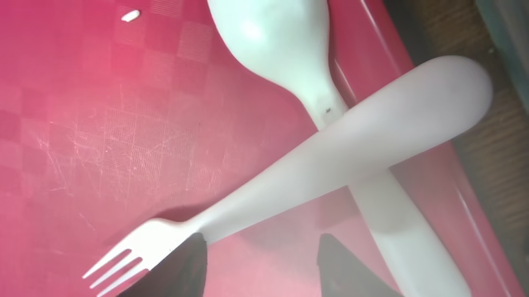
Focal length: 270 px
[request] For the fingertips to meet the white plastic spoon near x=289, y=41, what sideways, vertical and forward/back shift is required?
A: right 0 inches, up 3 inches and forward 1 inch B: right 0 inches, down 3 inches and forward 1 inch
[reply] A
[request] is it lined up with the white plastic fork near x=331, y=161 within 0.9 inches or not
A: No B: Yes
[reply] A
